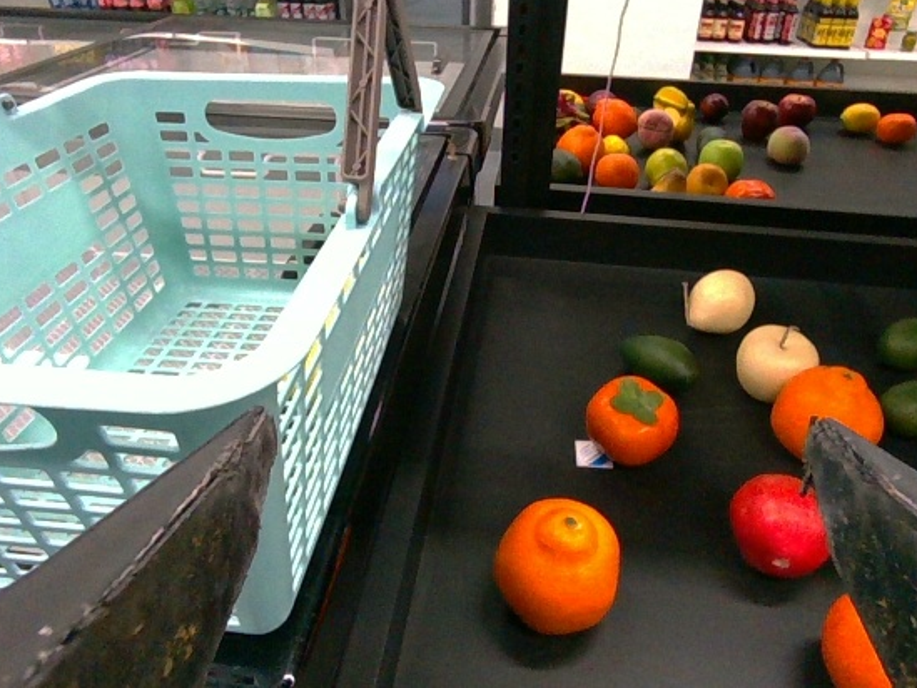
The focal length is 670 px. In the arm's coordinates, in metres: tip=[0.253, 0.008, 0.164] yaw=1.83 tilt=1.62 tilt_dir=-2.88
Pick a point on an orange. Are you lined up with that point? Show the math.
Orange: at (557, 555)
Going straight down, the gripper lands: below the picture
Offset right in the picture ≈ 0.054 m
Offset up in the picture ≈ 0.242 m
Picture right, in the arm's axes = (cos(yaw), sin(yaw)) = (cos(1.83), sin(1.83)) = (-0.256, 0.967)
Picture up, in the arm's axes = (-sin(yaw), cos(yaw)) = (-0.967, -0.256)
Move = offset right × picture right + offset up × picture up = 0.054 × (-0.256, 0.967) + 0.242 × (-0.967, -0.256) = (-0.248, -0.010) m
Goal = tip + move = (0.253, 0.008) + (-0.248, -0.010) = (0.005, -0.002) m
Length of the move = √((-0.248)² + (-0.010)²) = 0.248 m
Lined up (within 0.02 m)? 0.248 ≥ 0.02, so no
